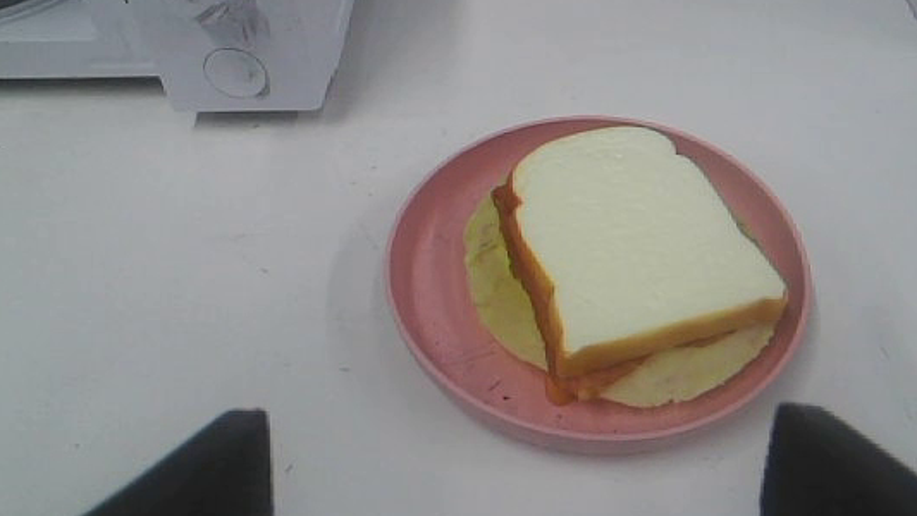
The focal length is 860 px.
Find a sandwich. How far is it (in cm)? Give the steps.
Pixel: (615, 274)
Edges: (524, 157), (701, 392)
Size in the image = √((701 - 524)² + (392 - 157)²) = 294 px
True size ≈ 14.8 cm
Distance = focal length × true size / size in the image = 860 × 14.8 / 294 = 43.3 cm
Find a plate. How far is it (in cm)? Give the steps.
Pixel: (486, 380)
Edges: (387, 284), (809, 284)
Size in the image = 809 - 387 = 422 px
True size ≈ 20.4 cm
Distance = focal length × true size / size in the image = 860 × 20.4 / 422 = 41.6 cm
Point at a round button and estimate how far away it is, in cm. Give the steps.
Pixel: (233, 71)
Edges: (205, 73), (265, 73)
Size in the image = 265 - 205 = 60 px
True size ≈ 3.5 cm
Distance = focal length × true size / size in the image = 860 × 3.5 / 60 = 50.2 cm
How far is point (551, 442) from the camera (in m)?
0.383
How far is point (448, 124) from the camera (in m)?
0.541
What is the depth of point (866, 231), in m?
0.477
